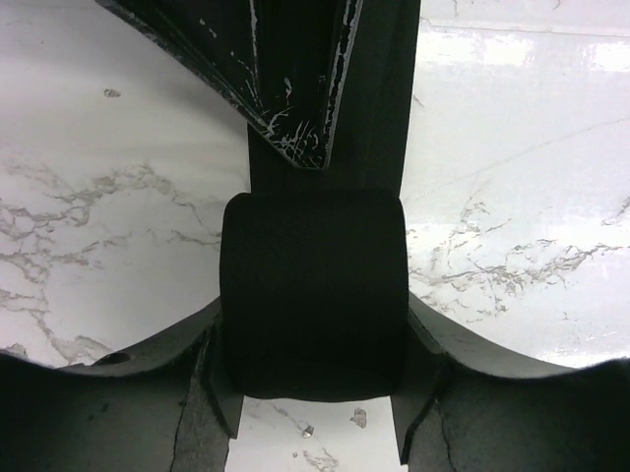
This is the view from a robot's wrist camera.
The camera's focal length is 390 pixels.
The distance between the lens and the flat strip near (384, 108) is 5.7 inches.
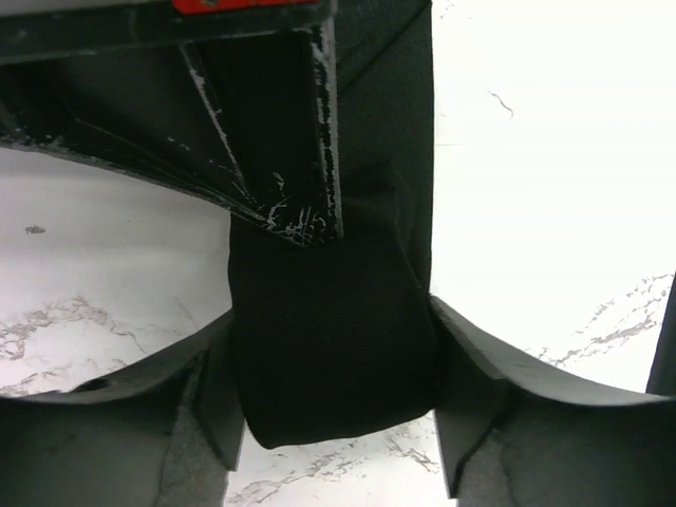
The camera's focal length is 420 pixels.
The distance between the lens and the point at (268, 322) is 4.7 inches.
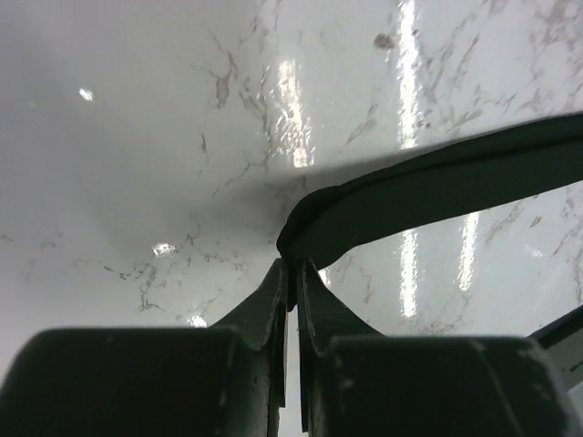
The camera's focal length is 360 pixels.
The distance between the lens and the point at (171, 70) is 4.9 inches.
